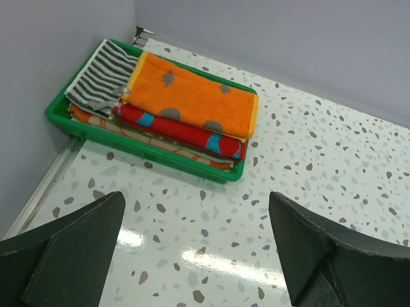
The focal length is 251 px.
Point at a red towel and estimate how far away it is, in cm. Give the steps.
Position in the image: (176, 130)
Endpoints: (112, 111), (244, 153)
Span in pixels = sqrt((244 - 112)^2 + (153 - 111)^2) = 139 px
Actual span ≈ 25.1 cm
Distance from the camera = focal length * actual span / span in pixels = 251 * 25.1 / 139 = 45.3 cm
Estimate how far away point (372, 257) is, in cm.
5.7
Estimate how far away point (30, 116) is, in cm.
40.7
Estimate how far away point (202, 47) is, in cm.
71.4
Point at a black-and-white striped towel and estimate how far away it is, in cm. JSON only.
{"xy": [103, 73], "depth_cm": 52.3}
